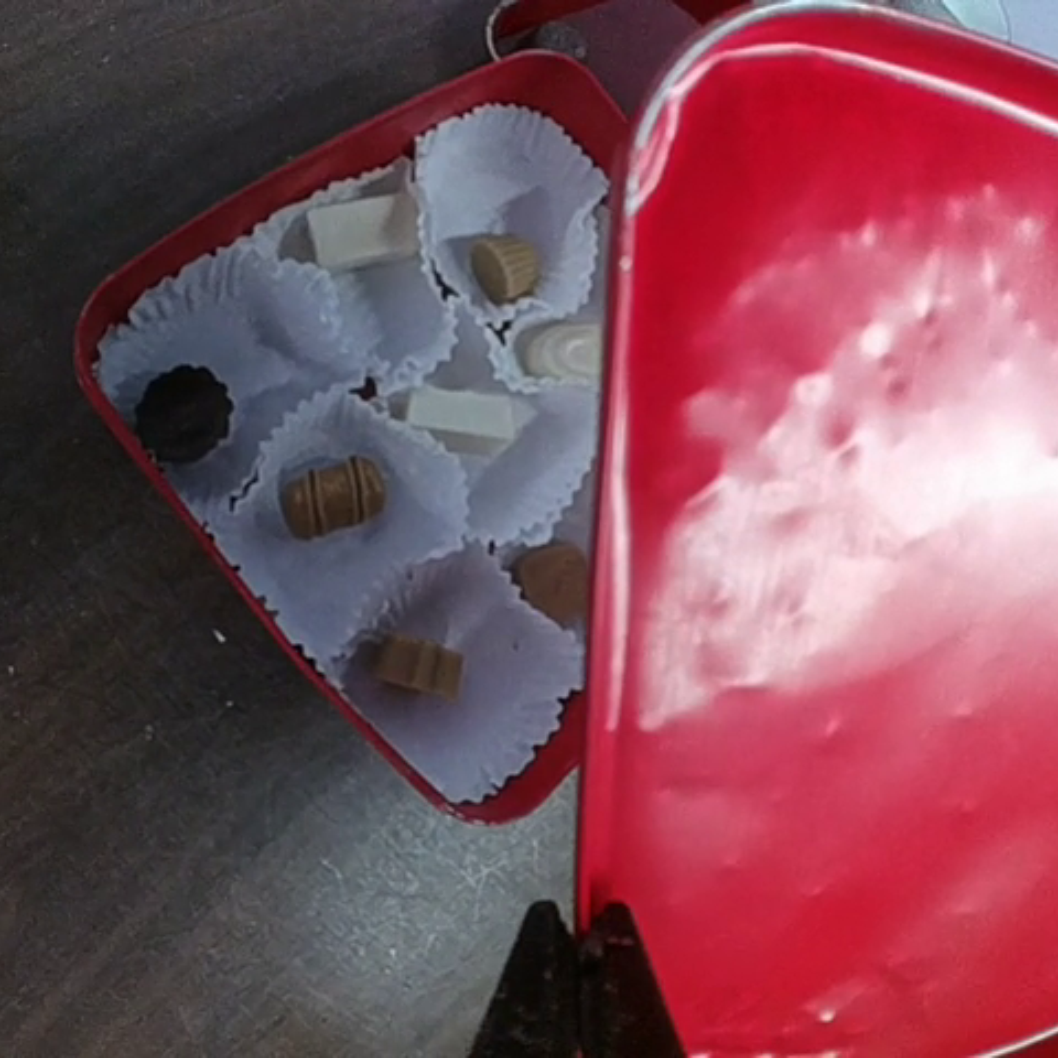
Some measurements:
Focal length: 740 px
Q: Hey, how wide's the tan chocolate located at (338, 497) in millimeters?
A: 19 mm
Q: Report the depth value at the tan chocolate located at (338, 497). I need it in millimeters.
A: 220 mm
Q: So how far away from us is the red tray located at (543, 82) in this picture in millimeters?
A: 220 mm
